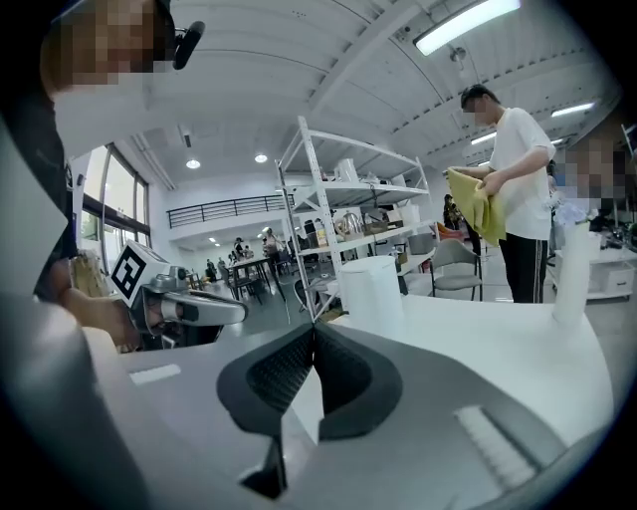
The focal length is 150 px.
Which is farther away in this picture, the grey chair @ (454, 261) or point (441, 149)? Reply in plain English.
Between the grey chair @ (454, 261) and point (441, 149), the object deeper in the scene is point (441, 149).
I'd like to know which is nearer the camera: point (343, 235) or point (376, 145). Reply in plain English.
Of point (343, 235) and point (376, 145), the camera is closer to point (343, 235).
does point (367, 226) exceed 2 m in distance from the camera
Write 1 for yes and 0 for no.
0
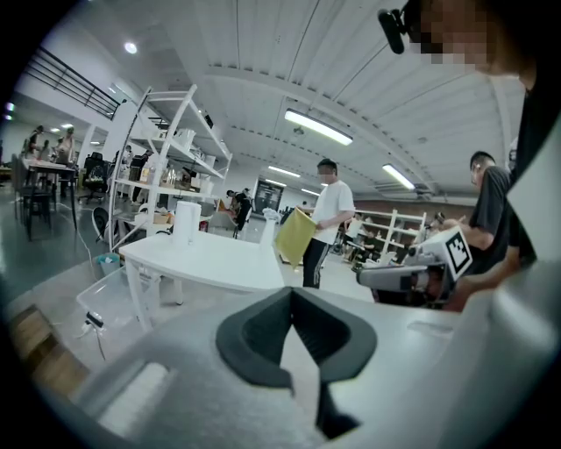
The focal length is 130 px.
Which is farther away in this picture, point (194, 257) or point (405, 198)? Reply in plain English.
Between point (194, 257) and point (405, 198), the object deeper in the scene is point (405, 198).
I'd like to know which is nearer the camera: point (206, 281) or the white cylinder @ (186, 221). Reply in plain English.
Of point (206, 281) and the white cylinder @ (186, 221), the camera is closer to point (206, 281).
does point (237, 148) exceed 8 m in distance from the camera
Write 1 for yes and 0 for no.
0
